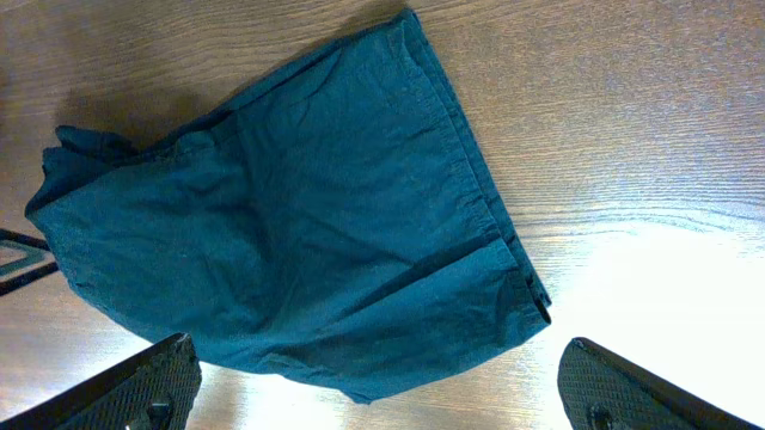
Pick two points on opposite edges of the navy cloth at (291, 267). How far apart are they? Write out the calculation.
Real span ≈ 29.9 cm
Endpoints: (234, 98), (332, 386)
Span in the image = √((332 - 234)² + (386 - 98)²) = 304 px
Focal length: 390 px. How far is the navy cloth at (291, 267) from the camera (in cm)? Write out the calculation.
Distance = focal length · real span / span in the image = 390 · 29.9 / 304 = 38.4 cm
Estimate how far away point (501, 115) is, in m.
0.298
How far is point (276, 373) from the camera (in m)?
0.414
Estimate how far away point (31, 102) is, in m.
0.428
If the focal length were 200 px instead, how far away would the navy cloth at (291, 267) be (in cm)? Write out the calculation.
Distance = focal length · real span / span in the image = 200 · 29.9 / 304 = 19.7 cm
